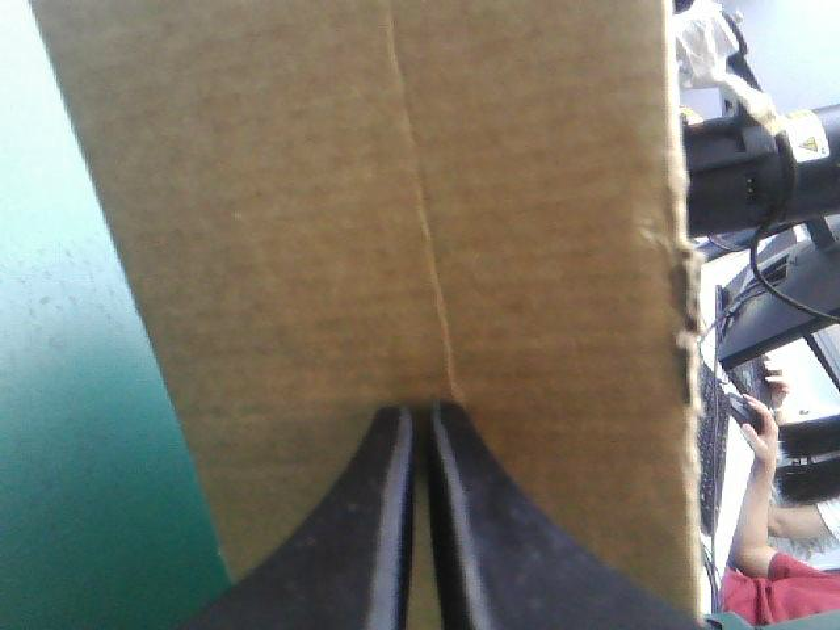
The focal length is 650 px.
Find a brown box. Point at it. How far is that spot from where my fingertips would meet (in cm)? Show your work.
Where the fingertips would meet: pixel (423, 453), depth ≈ 12.0 cm
Brown box: pixel (395, 197), depth ≈ 10.8 cm
Ahead = object depth - fingertip depth = 10.8 - 12.0 = -1.2 cm
Right of the fingertips ≈ -0.5 cm
Down from the fingertips ≈ -4.6 cm
Straight-line distance = √(ahead² + right² + down²) = √((-1.2)² + (-0.5)² + (-4.6)²) = 4.8 cm
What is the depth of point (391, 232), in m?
0.110
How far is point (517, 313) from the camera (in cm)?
11.1
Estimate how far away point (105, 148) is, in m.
0.117
